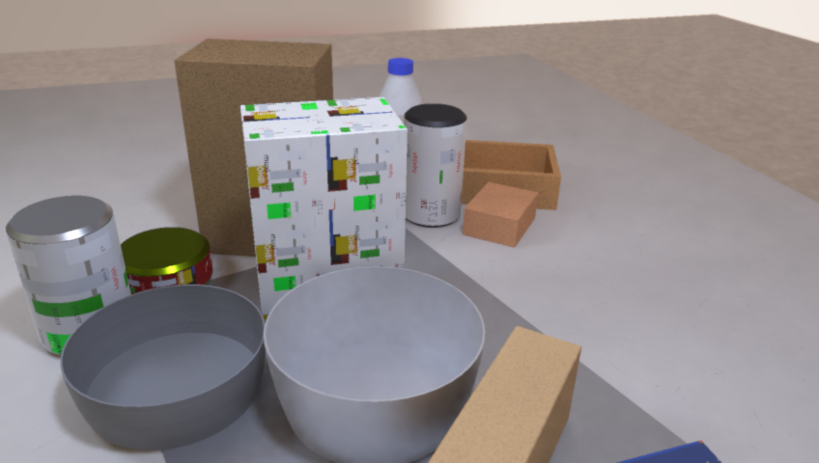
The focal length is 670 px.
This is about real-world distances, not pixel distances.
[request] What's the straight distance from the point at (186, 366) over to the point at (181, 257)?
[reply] 118 millimeters
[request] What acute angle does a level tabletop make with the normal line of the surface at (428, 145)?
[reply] 0°
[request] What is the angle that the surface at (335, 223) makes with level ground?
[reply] 90°
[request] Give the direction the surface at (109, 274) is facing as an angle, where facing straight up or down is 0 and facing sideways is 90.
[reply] 90°
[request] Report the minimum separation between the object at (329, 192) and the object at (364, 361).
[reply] 5 millimeters
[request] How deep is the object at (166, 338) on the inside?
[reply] 43 millimeters
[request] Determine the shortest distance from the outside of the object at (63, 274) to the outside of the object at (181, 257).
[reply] 10 millimeters
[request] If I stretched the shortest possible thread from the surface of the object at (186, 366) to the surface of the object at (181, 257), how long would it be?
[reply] 44 millimeters
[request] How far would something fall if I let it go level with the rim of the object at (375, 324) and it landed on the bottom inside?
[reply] 67 millimeters
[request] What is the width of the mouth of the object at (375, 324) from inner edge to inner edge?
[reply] 149 millimeters
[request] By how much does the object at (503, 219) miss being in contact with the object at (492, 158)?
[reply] 5 millimeters
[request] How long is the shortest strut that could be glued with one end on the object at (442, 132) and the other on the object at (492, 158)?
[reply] 5 millimeters
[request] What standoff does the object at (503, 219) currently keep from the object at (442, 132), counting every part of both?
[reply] 15 millimeters
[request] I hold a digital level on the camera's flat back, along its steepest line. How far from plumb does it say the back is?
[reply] 29°
